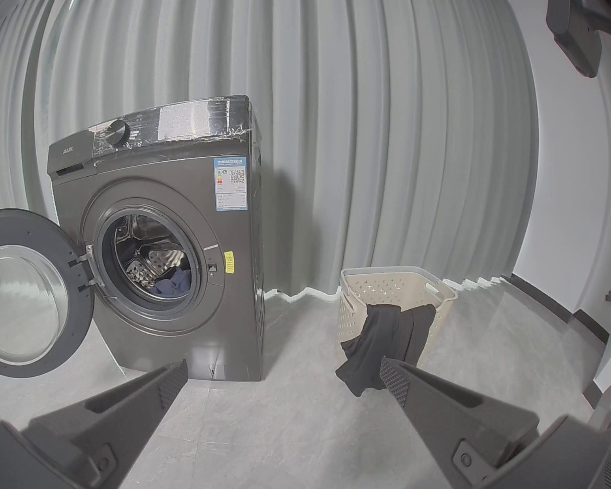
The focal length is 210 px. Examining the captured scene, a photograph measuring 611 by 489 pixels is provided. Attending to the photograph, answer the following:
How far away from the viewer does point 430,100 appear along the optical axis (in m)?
0.939

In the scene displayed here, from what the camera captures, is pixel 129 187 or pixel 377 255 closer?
pixel 129 187

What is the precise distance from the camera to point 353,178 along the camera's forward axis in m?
1.060

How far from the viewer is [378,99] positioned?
0.878 m

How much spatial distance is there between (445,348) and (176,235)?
117.2 cm

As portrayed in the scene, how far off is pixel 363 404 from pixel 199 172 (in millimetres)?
831

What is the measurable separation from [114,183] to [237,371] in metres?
0.662

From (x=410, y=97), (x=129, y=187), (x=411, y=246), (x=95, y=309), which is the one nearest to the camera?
(x=129, y=187)

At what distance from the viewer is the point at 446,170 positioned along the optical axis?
3.729 feet

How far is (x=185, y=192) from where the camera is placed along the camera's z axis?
0.390 metres

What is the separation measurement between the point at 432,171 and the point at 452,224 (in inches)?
15.22

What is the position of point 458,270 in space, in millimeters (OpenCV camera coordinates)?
(1153, 172, 1358)

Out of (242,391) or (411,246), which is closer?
(242,391)

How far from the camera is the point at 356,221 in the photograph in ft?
3.677

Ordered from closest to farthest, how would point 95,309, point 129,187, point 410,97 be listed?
point 129,187 < point 95,309 < point 410,97

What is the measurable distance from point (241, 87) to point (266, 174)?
434 millimetres

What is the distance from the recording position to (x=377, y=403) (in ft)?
1.876

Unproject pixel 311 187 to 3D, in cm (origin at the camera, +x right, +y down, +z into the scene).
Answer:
(3.1, -29.3, 104.0)

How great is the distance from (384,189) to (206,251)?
97.7 centimetres

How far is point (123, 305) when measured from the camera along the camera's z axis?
45.4 cm

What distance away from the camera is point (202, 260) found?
1.493 ft

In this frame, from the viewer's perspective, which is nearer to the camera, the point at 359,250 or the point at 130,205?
the point at 130,205

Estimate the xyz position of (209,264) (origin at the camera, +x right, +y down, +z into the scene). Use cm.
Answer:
(-23.0, 4.7, 45.7)
